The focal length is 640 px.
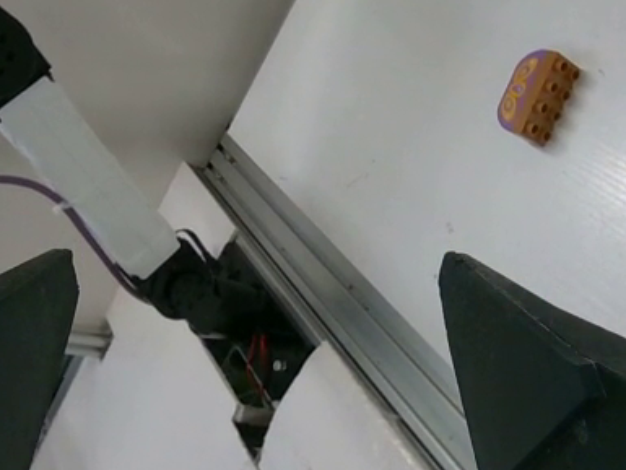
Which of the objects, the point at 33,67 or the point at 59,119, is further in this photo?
the point at 59,119

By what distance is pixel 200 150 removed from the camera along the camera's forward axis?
0.89 meters

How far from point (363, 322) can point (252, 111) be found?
1.123 feet

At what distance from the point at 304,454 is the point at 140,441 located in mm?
314

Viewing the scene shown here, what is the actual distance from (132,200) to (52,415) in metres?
0.65

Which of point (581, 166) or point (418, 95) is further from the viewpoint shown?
point (418, 95)

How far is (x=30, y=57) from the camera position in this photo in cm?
44.4

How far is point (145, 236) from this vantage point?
21.89 inches

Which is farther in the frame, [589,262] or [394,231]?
[394,231]

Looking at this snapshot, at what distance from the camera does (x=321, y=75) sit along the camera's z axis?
70.6 cm

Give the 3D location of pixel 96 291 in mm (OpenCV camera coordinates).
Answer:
(-318, 83, 930)

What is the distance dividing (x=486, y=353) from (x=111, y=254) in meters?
0.47

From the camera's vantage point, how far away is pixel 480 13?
550 mm

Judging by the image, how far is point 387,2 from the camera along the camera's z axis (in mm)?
646

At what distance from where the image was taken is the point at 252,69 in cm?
85.7

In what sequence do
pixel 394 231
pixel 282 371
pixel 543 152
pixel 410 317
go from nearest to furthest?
pixel 543 152, pixel 410 317, pixel 394 231, pixel 282 371

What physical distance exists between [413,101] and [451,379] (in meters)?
0.25

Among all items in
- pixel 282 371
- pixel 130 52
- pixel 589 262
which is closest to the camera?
pixel 589 262

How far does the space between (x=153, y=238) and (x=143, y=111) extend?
1.032 feet

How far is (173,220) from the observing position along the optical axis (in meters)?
0.86

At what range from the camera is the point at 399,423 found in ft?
1.71

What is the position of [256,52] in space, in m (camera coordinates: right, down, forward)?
(-0.077, -0.247, 0.848)

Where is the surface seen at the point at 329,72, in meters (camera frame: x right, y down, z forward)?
(0.018, -0.179, 0.693)
